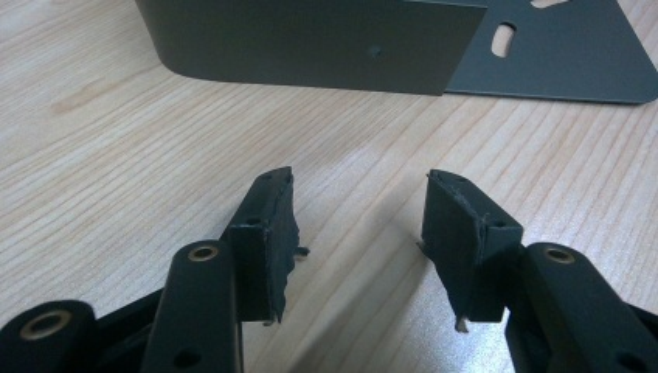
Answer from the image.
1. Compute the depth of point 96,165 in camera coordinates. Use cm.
11.4cm
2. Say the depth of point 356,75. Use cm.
13.0cm
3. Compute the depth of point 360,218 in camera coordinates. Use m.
0.113m
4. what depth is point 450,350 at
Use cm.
9.6cm
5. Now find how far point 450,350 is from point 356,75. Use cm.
9.9cm
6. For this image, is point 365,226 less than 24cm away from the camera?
yes
